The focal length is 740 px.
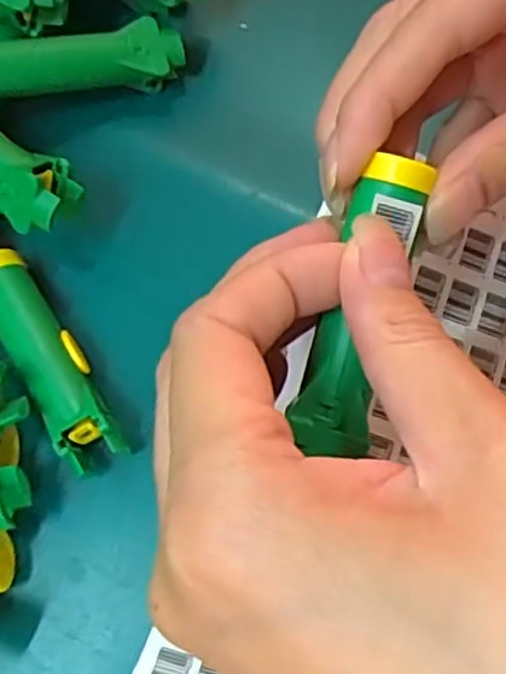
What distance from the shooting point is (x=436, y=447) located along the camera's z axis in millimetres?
134

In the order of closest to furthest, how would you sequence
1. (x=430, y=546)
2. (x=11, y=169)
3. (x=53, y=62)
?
(x=430, y=546)
(x=11, y=169)
(x=53, y=62)

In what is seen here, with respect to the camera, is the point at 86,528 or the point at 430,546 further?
the point at 86,528

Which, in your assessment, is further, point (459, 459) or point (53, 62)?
point (53, 62)

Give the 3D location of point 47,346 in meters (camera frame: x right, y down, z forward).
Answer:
(-0.066, 0.003, 0.248)

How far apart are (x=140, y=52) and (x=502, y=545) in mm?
219

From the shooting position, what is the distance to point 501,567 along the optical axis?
0.117 m

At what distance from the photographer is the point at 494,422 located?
0.129 m

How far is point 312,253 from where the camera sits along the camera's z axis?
0.165 meters

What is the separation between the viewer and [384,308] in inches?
6.00

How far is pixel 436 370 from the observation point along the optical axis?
0.141 m

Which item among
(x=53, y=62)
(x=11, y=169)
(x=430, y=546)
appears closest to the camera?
(x=430, y=546)

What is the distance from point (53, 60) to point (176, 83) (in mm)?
48

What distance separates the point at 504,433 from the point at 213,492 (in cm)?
5.1

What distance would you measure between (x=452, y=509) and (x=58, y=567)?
0.539 feet

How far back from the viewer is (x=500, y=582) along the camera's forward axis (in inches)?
4.56

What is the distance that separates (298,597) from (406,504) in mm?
25

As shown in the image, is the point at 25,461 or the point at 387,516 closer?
the point at 387,516

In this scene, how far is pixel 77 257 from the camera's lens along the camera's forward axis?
0.276m

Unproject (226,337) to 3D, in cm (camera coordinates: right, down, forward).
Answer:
(-0.5, 0.0, 14.7)

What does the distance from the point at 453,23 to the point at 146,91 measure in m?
0.148

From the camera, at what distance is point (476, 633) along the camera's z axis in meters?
0.113

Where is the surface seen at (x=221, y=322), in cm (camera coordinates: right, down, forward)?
(-0.6, -0.3, 15.0)
